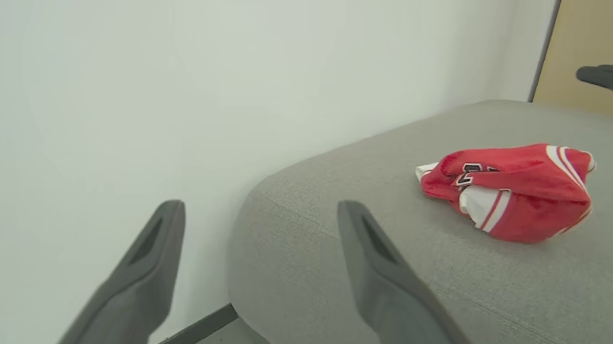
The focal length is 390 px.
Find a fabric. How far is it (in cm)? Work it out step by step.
Pixel: (513, 187)
Opposite edges: (503, 148), (511, 240)
Size in the image = √((511 - 503)² + (240 - 148)²) = 92 px
Actual size ≈ 9.9 cm
Distance from the camera = focal length · actual size / size in the image = 390 · 9.9 / 92 = 42.0 cm
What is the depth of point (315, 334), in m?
0.481
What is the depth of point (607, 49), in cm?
137.7
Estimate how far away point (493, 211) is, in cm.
40.7
